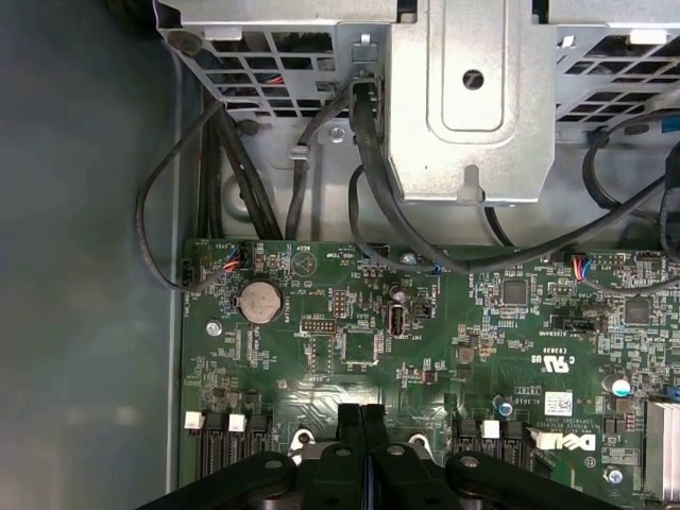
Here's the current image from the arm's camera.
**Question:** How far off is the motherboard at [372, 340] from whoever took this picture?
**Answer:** About 20.5 cm

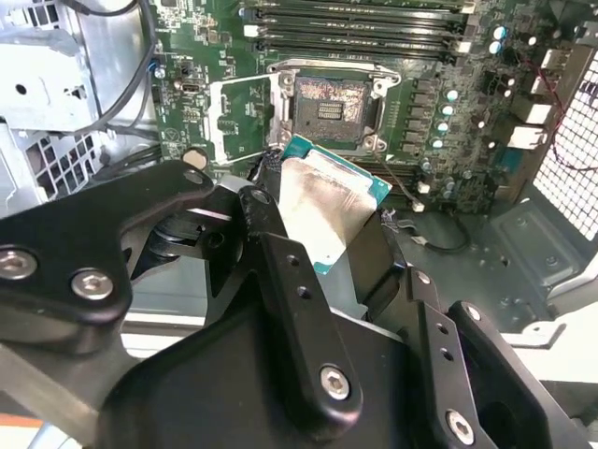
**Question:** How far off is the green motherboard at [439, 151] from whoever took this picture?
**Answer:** About 31.7 cm

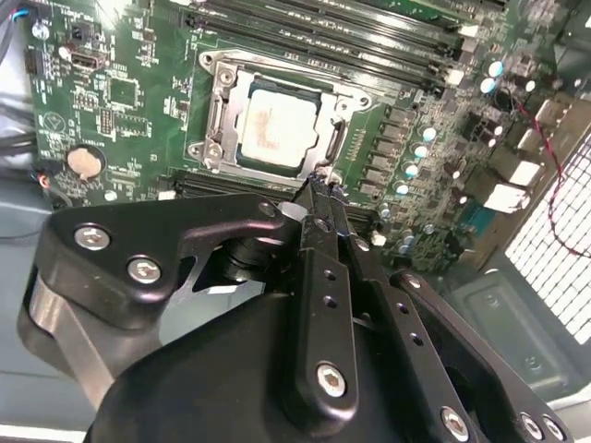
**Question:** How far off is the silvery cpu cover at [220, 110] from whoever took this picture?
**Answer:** About 21.4 cm

